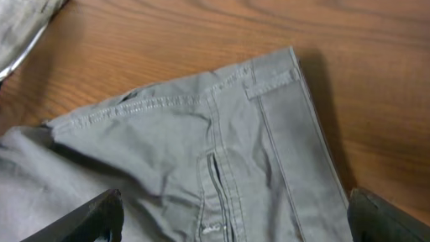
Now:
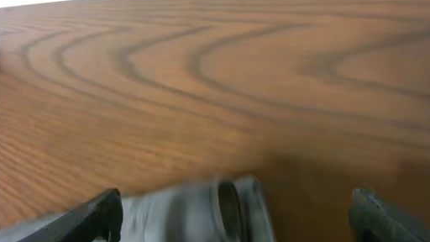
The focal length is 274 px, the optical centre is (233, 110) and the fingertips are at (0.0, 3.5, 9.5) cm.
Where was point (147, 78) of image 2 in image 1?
[212, 8]
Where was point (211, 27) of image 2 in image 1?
out of view
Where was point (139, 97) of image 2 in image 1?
[208, 19]
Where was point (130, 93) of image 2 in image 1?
[200, 17]
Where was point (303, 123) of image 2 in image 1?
[319, 32]
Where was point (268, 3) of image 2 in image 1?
out of view
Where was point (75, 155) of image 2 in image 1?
[167, 56]
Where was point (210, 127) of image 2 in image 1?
[260, 35]
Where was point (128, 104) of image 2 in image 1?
[200, 24]
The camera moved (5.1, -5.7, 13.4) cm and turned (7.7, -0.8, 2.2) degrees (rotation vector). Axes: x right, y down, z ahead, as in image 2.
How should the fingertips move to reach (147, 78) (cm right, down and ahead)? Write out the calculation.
Same point in image 1: (212, 8)
Lens distortion: small
With the camera's turn undone = (212, 8) rotated by (-7.7, 0.8, -2.2) degrees = (214, 49)
Parallax in x = 214 − 147 = 67 px
Pixels from centre = 214 − 233 = -19 px
Depth = (focal length × move right − pixels from centre × move ahead) / parallax = (274 × 5.1 − (-19) × 13.4) / 67 = (1397.4 − (-254.6)) / 67 = 1652 / 67 = 24.7 cm
Right of the camera = (x − centre x) × depth / focal length = (147 − 233) × 24.7 / 274 = -7.8 cm
Down from the camera = (y − centre y) × depth / focal length = (78 − 110) × 24.7 / 274 = -2.9 cm
Offset = (right, down, depth) − fingertips = (-7.8, -2.9, 24.7) − (0.0, 3.5, 9.5) = (-7.8, -6.4, 15.2) cm
Would the fingertips close on that exact spot? no
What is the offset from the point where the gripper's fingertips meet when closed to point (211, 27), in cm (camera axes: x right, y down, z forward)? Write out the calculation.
Same point in image 1: out of view, so can't triangulate
Depth by eye ≈ 25.3 cm
Right of the camera = (x − centre x) × depth / focal length = (211 − 233) × 25.3 / 274 = -2.0 cm
Down from the camera = (y − centre y) × depth / focal length = (27 − 110) × 25.3 / 274 = -7.7 cm
Offset = (right, down, depth) − fingertips = (-2.0, -7.7, 25.3) − (0.0, 3.5, 9.5) = (-2.0, -11.2, 15.8) cm
Would the fingertips close on that exact spot? no
